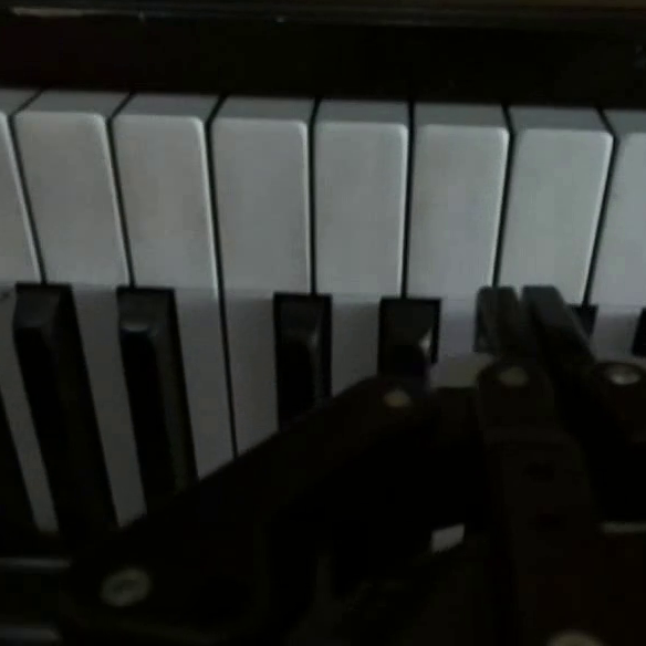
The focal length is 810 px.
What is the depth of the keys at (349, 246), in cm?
20.3
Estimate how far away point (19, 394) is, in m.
0.226
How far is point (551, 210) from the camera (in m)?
0.195
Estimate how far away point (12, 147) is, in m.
0.193
